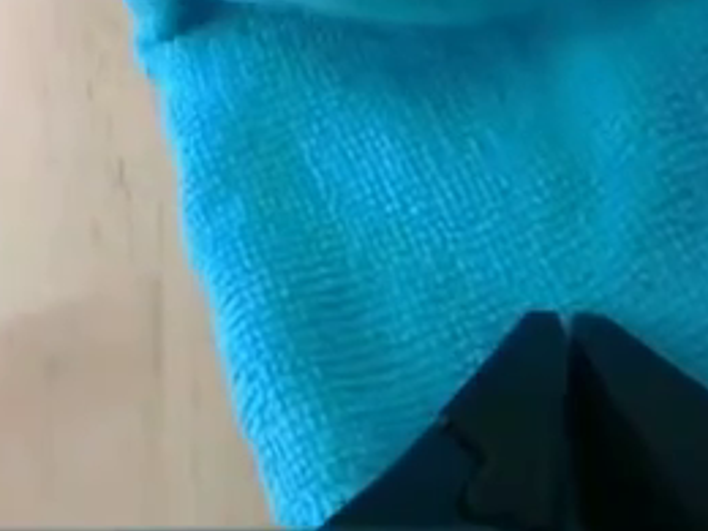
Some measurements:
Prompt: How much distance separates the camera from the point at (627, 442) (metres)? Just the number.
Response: 0.073

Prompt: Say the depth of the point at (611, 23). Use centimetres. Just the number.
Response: 11.8

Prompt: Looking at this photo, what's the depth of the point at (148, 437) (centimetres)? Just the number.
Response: 13.9

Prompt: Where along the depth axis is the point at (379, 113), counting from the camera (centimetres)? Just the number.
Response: 12.7

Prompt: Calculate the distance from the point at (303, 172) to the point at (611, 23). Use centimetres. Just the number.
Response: 4.9

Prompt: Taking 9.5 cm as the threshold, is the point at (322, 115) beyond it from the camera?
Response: Yep

